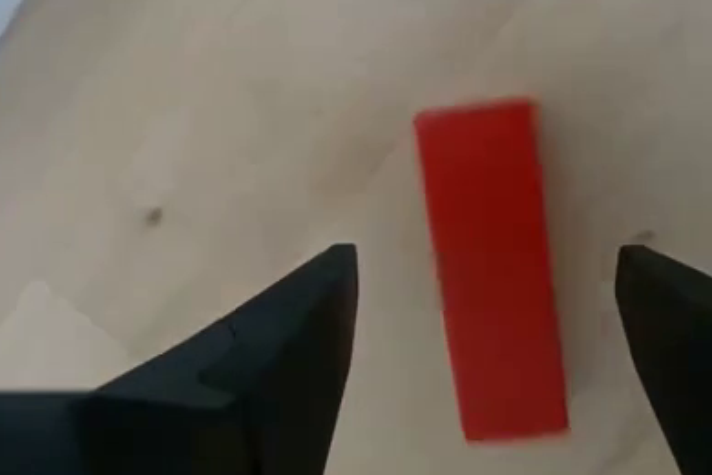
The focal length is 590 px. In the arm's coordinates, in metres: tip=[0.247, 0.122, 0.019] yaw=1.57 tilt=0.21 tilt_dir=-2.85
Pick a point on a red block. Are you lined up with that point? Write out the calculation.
Red block: at (475, 137)
Going straight down, the gripper lands at: (483, 261)
Offset right in the image ≈ -0.001 m
Offset up in the image ≈ 0.026 m
Image right, in the arm's axes = (cos(yaw), sin(yaw)) = (cos(1.57), sin(1.57)) = (0.001, 1.000)
Image up, in the arm's axes = (-sin(yaw), cos(yaw)) = (-1.000, 0.001)
Move = offset right × image right + offset up × image up = -0.001 × (0.001, 1.000) + 0.026 × (-1.000, 0.001) = (-0.026, -0.001) m
Goal = tip + move = (0.247, 0.122) + (-0.026, -0.001) = (0.221, 0.121) m
Length of the move = √((-0.026)² + (-0.001)²) = 0.026 m
Lined up (within 0.02 m)? 0.026 ≥ 0.02, so no
